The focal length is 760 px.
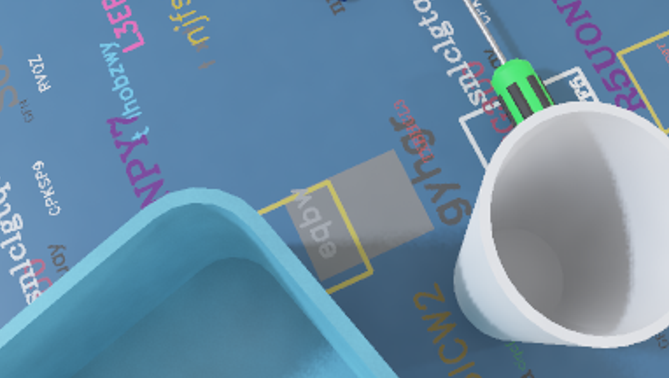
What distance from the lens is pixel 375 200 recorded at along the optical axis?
0.307 metres

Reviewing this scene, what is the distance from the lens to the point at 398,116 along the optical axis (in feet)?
1.042

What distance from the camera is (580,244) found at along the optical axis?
27.5 centimetres

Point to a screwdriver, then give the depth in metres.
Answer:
[512,76], 0.303 metres

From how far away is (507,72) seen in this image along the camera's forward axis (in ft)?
0.996

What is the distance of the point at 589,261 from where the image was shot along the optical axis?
0.888ft

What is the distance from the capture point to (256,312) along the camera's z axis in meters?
0.292

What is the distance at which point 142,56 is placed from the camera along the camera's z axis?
1.067 feet

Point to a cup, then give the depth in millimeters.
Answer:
[584, 231], 269 millimeters

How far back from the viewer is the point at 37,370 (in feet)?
0.805
